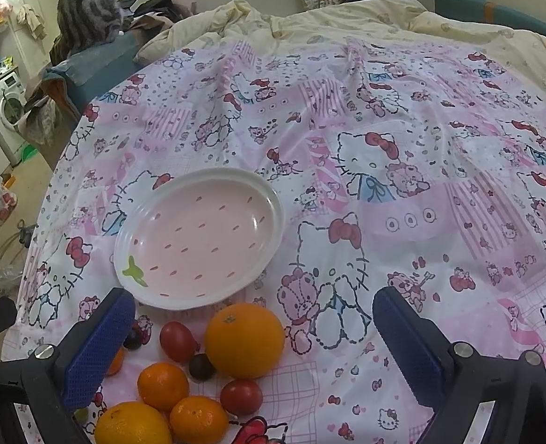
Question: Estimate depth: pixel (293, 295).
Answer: 0.256 m

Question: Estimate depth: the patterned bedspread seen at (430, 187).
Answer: 0.304 m

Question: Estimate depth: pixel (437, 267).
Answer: 0.252 m

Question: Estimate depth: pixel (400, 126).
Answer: 0.389 m

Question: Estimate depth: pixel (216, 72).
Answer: 0.593 m

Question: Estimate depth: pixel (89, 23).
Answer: 0.476 m

